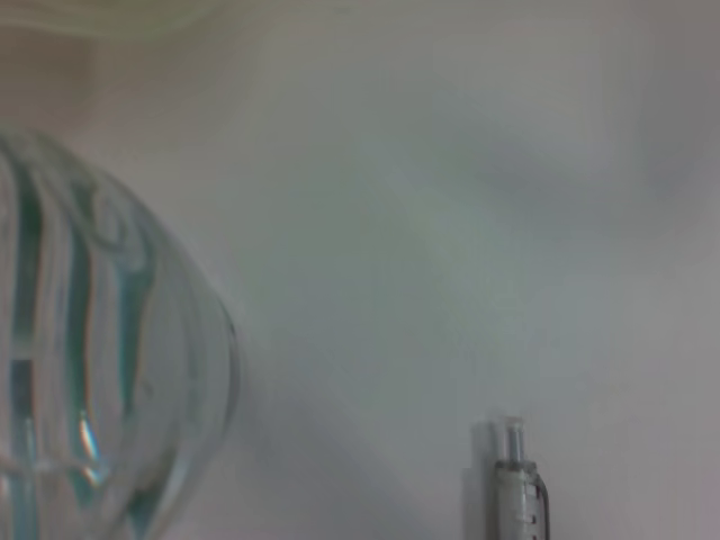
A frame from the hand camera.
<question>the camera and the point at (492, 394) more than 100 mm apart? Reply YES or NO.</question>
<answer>YES</answer>
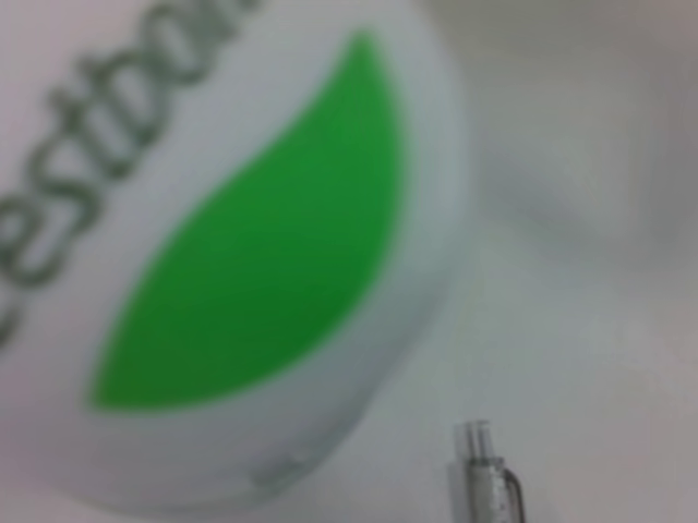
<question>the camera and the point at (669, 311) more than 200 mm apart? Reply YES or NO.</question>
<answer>YES</answer>
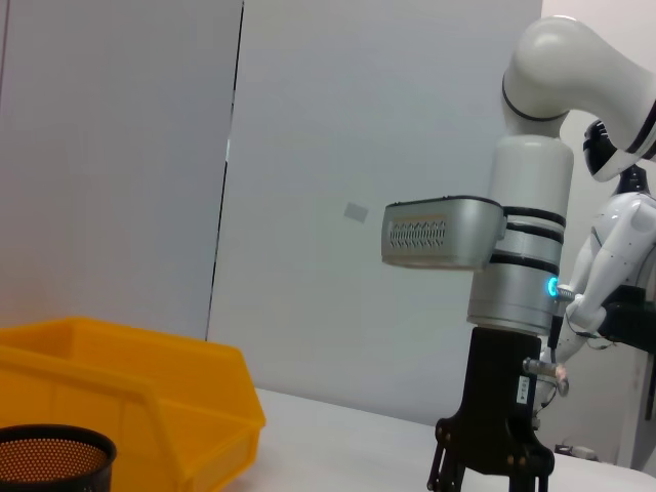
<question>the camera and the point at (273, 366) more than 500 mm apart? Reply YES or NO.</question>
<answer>YES</answer>
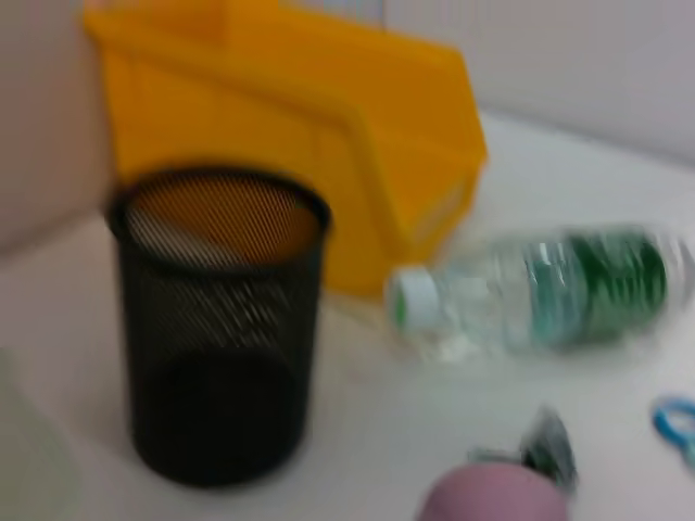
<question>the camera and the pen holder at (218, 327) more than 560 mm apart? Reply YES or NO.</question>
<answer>NO</answer>
